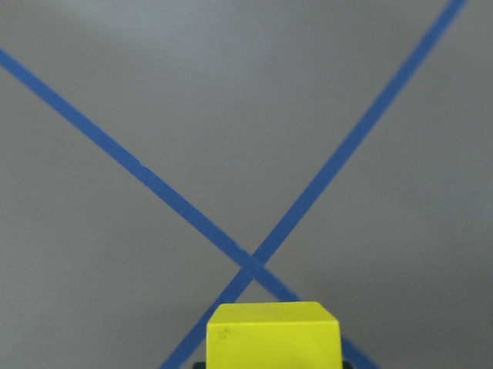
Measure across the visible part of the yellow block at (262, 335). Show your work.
Physical size ≈ 5.3 cm
Edges: (206, 335), (340, 335)
Apparent size = 340 − 206 = 134 px
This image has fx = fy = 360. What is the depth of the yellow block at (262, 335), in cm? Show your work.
Distance from the camera = focal length × physical size / apparent size = 360 × 5.3 / 134 = 14.2 cm
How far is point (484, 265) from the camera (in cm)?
22.6
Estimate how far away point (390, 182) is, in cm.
23.7
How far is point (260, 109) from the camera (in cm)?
24.9
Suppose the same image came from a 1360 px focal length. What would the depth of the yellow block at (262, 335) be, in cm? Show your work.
Distance from the camera = focal length × physical size / apparent size = 1360 × 5.3 / 134 = 53.8 cm
